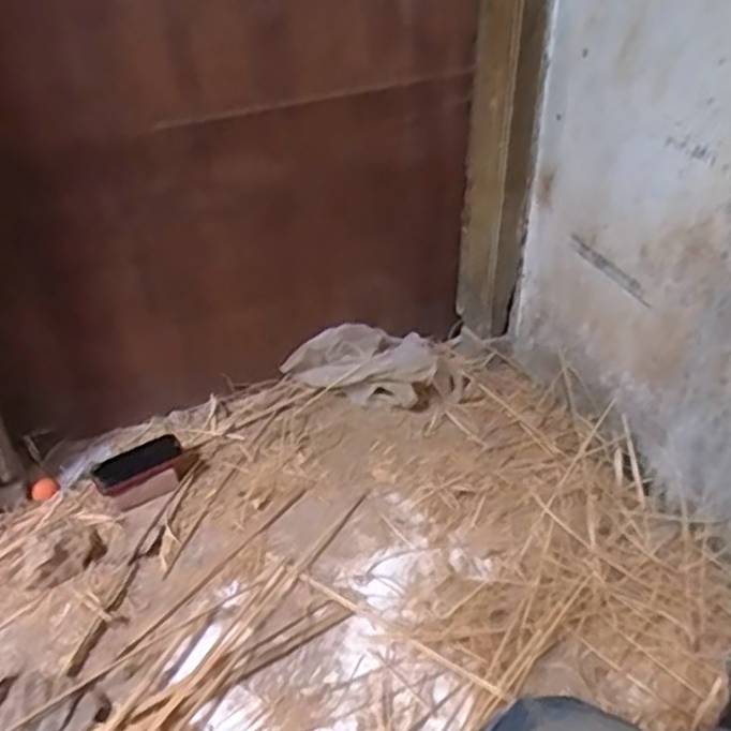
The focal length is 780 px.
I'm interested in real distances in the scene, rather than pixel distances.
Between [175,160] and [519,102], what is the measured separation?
0.511 metres

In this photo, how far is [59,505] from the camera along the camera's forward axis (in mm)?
1170

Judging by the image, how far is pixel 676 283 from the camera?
3.297ft

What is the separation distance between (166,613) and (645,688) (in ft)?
2.007

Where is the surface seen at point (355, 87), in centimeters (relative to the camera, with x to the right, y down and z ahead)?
(-1.5, -42.1, 117.8)

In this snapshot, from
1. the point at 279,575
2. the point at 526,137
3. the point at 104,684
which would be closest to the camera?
the point at 104,684

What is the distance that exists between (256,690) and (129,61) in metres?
0.814

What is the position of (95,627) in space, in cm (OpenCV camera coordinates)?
(-35.0, 34.1, 101.0)

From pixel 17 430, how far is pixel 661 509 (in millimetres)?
988

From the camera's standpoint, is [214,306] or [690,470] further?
[214,306]

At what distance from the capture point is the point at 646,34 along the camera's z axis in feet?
3.116

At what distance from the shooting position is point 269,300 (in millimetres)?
1301

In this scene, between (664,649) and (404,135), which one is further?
(404,135)

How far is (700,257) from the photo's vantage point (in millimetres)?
962

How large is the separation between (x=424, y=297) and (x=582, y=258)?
1.043 feet

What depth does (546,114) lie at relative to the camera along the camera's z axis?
3.822 ft

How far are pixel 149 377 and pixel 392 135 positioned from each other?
0.558m

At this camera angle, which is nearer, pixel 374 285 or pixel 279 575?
pixel 279 575

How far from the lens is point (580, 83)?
3.538ft

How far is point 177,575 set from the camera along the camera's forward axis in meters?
1.079

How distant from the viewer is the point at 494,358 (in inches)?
55.86

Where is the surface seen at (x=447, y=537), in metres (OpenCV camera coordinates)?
(0.118, 0.247, 1.118)

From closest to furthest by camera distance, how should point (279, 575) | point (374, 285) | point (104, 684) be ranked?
point (104, 684), point (279, 575), point (374, 285)
